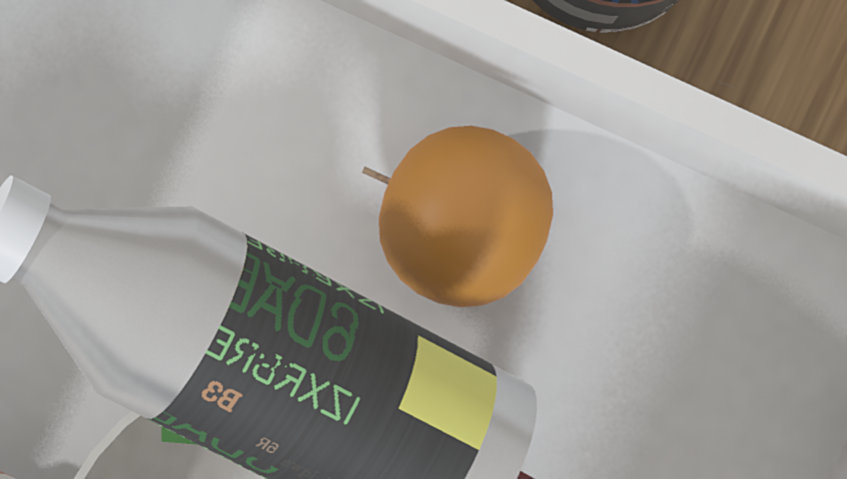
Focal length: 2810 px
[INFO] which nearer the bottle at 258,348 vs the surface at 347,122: bottle at 258,348
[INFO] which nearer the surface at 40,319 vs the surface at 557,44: surface at 557,44
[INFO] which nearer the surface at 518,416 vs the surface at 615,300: surface at 518,416
